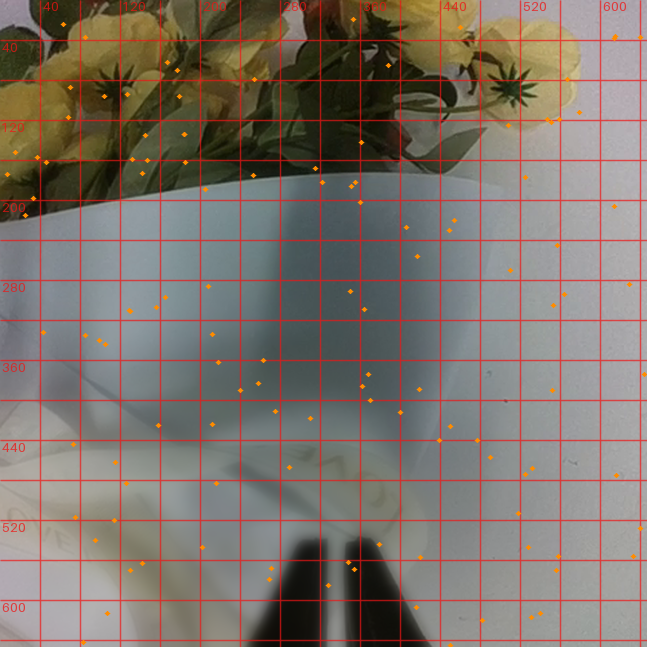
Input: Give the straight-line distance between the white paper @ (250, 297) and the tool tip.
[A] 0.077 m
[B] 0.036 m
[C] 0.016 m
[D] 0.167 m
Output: [A]
